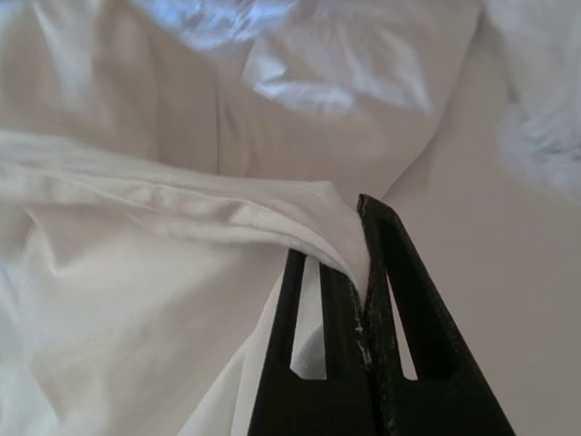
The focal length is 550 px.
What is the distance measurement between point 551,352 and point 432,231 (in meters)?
0.22

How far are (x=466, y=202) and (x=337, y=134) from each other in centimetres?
21.3

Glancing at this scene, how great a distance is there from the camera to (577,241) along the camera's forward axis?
69.5cm

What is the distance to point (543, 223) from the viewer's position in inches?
29.14

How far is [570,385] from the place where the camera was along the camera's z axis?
0.54 m

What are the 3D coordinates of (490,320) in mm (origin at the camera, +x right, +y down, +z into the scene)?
(225, 115, 607)

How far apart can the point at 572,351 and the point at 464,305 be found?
122 millimetres

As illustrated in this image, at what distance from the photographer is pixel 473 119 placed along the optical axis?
3.153ft

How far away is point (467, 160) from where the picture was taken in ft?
2.85

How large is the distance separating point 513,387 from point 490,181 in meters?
0.37

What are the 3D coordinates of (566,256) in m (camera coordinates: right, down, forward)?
(0.351, 0.049, 0.685)

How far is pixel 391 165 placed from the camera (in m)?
0.74

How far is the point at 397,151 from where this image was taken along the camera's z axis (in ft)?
2.44

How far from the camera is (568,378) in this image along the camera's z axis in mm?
541

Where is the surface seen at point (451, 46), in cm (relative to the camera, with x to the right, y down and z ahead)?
(32.0, -33.8, 108.6)

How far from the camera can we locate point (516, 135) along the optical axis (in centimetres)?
89.9
